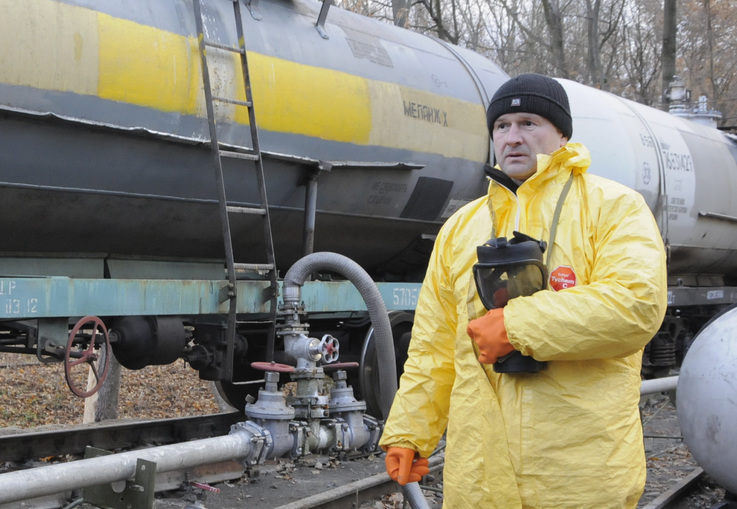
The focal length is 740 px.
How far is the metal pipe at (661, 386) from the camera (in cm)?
610.2
